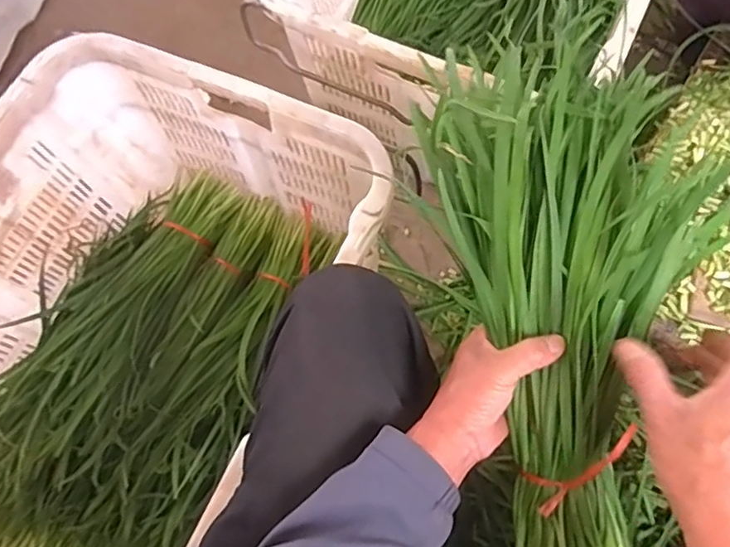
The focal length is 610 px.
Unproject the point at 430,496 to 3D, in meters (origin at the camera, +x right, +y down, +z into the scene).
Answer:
(0.050, 0.171, 0.458)

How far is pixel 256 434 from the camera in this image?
20.29 inches

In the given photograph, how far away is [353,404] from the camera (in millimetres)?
494

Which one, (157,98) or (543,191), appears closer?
(543,191)

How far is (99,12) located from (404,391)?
1.192 metres

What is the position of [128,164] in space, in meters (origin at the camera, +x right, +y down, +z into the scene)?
(-0.355, -0.164, 0.949)

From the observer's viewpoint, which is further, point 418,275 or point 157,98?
point 418,275

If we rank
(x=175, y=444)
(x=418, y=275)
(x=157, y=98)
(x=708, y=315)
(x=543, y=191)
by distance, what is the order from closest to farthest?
(x=543, y=191) → (x=708, y=315) → (x=175, y=444) → (x=157, y=98) → (x=418, y=275)

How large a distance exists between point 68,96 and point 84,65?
4.6cm

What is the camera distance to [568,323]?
1.570 feet

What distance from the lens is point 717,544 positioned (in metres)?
0.354

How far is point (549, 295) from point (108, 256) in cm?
70.1

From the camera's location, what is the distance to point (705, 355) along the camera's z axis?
466 millimetres

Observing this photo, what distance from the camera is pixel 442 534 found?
18.57 inches

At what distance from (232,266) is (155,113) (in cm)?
24.0

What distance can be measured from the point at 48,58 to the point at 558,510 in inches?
29.86

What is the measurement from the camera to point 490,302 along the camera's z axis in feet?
1.654

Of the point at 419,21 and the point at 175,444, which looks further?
the point at 419,21

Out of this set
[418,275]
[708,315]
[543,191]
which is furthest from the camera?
[418,275]

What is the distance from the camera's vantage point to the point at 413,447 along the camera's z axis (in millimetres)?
472

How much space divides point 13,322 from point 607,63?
844 millimetres

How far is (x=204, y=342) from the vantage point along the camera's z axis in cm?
84.9

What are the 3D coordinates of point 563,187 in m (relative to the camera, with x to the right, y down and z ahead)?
(0.162, -0.069, 0.480)
